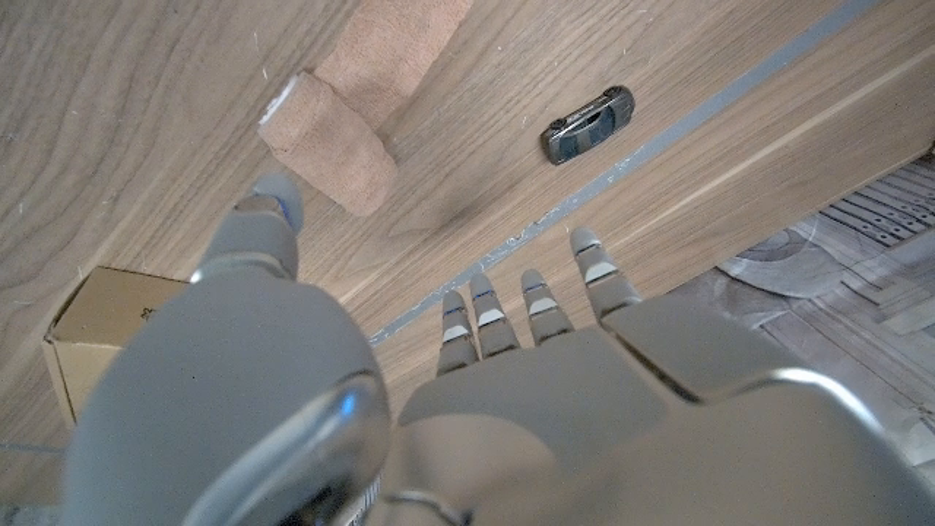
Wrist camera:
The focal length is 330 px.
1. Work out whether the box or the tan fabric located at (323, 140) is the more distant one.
the box
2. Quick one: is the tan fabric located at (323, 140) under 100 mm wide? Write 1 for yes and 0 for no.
1
